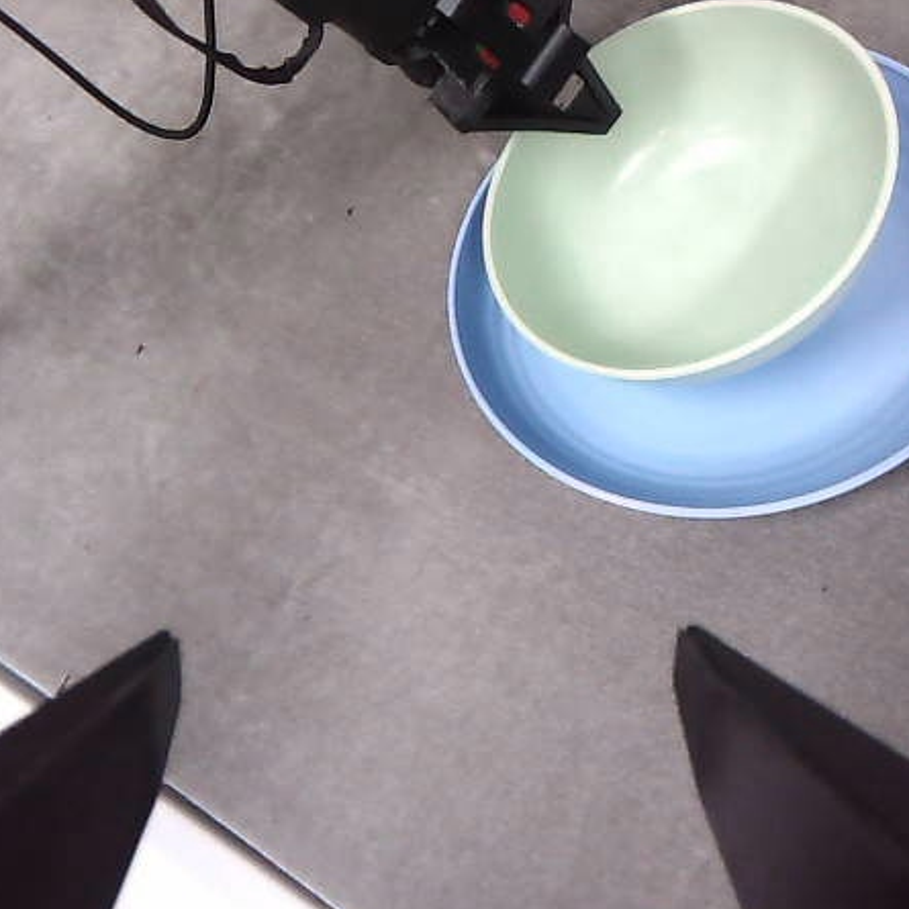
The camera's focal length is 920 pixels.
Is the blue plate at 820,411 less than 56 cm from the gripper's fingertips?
yes
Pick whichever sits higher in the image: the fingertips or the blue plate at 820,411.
the blue plate at 820,411
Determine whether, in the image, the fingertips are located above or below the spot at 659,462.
below
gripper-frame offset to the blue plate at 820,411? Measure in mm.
right by 139 mm, down by 38 mm, forward by 205 mm
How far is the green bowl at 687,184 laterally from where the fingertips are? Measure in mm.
right by 102 mm
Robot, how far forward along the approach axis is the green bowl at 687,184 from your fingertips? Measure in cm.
27.1 cm
